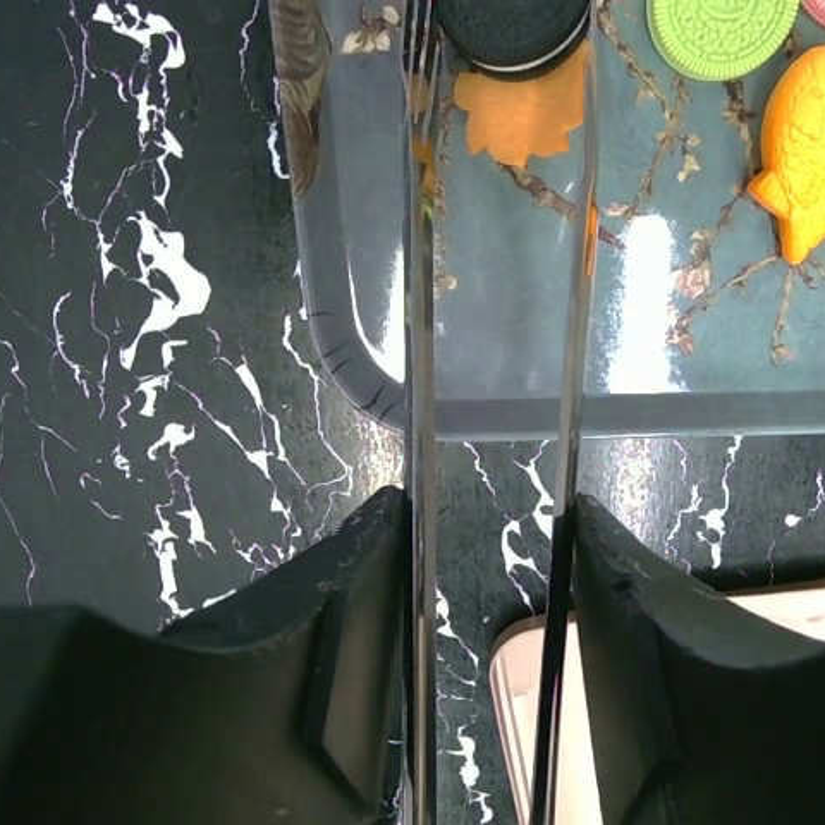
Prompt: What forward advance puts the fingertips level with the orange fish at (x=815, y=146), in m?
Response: approximately 0.112 m

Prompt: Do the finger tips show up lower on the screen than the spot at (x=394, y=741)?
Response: no

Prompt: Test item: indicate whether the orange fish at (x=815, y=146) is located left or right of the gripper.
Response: right

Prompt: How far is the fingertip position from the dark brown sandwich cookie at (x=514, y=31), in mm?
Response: approximately 136 mm

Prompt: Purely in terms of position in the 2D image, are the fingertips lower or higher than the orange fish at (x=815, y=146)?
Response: lower

